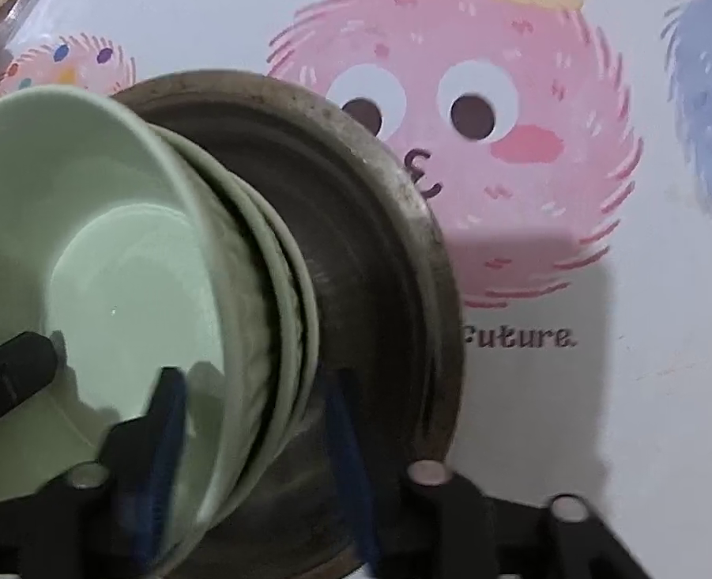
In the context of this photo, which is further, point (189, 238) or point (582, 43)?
point (582, 43)

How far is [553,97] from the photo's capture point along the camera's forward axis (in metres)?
0.176

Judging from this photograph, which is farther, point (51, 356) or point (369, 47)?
point (369, 47)

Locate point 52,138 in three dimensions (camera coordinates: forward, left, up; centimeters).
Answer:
(10.0, 7.5, 3.8)

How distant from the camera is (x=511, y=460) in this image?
176 mm

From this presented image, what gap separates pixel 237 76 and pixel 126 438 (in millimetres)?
113

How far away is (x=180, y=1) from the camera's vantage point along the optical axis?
0.683 ft

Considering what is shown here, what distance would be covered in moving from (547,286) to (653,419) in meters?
0.073

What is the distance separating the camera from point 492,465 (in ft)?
0.583

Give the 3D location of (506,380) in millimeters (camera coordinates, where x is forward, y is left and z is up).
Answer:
(178, -59, -35)

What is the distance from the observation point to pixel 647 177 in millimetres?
168

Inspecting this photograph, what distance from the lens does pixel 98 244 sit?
13.6 centimetres

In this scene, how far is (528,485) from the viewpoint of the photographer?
17.5 centimetres

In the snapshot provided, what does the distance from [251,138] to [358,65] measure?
6.7 centimetres

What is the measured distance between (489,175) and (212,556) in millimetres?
177

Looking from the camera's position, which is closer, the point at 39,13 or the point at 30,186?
the point at 30,186

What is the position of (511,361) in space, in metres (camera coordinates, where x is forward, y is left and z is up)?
(0.178, -0.060, -0.027)

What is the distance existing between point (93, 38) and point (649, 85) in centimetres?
28.5

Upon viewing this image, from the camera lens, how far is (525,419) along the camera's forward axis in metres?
0.176

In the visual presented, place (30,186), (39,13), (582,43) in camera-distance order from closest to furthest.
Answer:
1. (30,186)
2. (582,43)
3. (39,13)

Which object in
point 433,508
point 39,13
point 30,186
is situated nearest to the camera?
point 433,508

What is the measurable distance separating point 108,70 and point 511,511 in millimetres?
260

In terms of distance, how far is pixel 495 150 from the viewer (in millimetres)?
180
